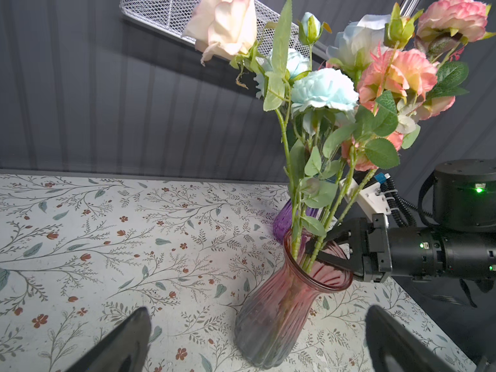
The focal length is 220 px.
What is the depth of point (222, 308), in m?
0.410
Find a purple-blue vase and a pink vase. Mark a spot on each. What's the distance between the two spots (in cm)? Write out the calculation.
Purple-blue vase: pixel (282, 218), depth: about 60.4 cm
Pink vase: pixel (271, 318), depth: about 31.7 cm
Offset in the image plane: about 11.5 cm
Depth offset = 60.4 - 31.7 = 28.7 cm
Distance = sqrt(offset in the image plane^2 + depth offset^2) = sqrt(11.5^2 + 28.7^2) = 30.9 cm
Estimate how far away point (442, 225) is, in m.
0.245
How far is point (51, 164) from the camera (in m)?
0.527
